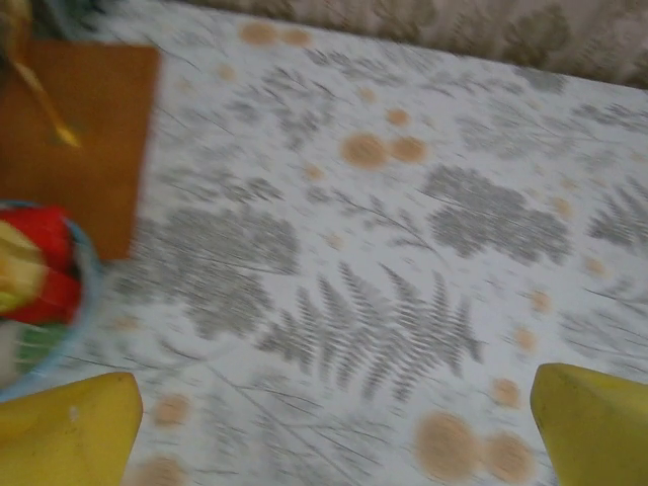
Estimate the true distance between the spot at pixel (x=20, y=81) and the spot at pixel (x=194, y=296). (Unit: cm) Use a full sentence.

The 3D distance between the spot at pixel (x=20, y=81) and the spot at pixel (x=194, y=296) comes to 24.7 cm.

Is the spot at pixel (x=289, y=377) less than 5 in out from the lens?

No

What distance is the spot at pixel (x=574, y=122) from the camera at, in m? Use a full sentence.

From the lens, the spot at pixel (x=574, y=122) is about 0.393 m away.

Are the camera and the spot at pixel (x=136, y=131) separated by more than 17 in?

No

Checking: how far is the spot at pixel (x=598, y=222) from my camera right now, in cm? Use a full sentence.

The distance from the camera to the spot at pixel (x=598, y=222) is 34.0 cm.

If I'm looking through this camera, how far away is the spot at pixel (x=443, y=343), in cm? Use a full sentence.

In camera coordinates, the spot at pixel (x=443, y=343) has a depth of 28.1 cm.

